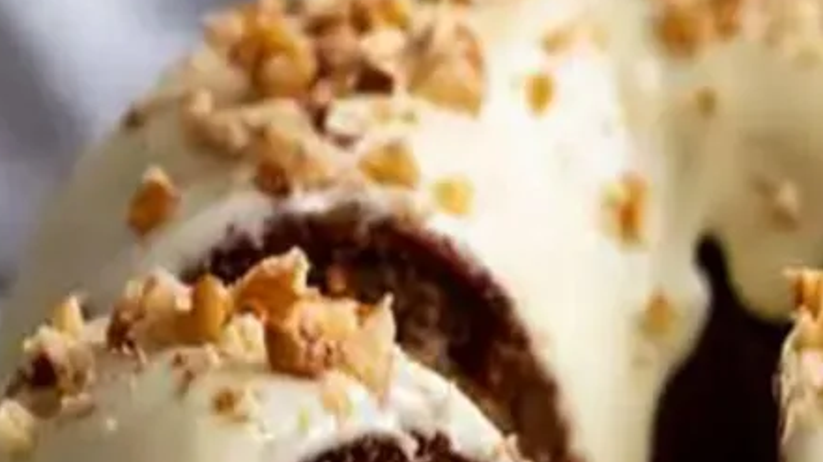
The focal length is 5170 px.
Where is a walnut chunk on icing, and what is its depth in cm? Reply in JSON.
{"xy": [332, 341], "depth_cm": 69.3}
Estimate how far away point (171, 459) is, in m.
0.68
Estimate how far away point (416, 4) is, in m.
0.81
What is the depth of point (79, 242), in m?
0.78
